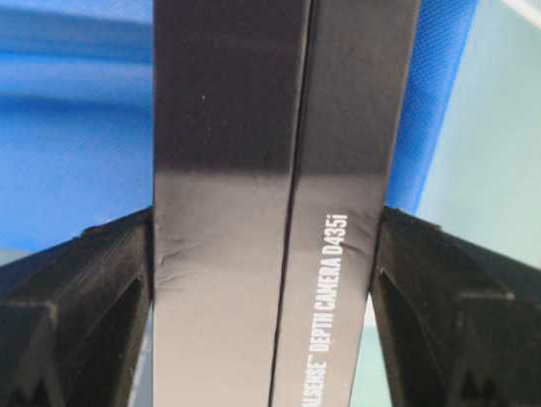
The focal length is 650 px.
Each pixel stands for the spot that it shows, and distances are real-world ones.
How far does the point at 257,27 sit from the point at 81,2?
0.119 m

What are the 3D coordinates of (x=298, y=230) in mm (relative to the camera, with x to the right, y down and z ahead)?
(6, 6, 144)

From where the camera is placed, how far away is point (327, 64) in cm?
13.0

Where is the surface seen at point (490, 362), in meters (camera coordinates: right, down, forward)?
(0.028, 0.020, 0.083)

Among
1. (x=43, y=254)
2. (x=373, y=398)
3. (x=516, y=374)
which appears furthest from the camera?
(x=373, y=398)

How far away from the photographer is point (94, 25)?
22.5 centimetres

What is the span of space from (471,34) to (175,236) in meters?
0.155

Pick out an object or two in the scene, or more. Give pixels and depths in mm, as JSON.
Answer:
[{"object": "box", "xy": [279, 182], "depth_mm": 140}]

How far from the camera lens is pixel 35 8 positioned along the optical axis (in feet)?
0.731

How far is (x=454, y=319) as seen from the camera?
3.75 inches

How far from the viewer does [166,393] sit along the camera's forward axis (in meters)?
0.160

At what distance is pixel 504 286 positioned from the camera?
9.7 centimetres

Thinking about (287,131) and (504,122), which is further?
(504,122)

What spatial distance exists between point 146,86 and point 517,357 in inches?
7.21

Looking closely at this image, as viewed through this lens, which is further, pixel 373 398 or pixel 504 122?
pixel 373 398

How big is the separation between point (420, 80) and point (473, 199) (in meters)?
0.079

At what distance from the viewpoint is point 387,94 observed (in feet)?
0.440

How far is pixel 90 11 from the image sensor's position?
8.77 inches
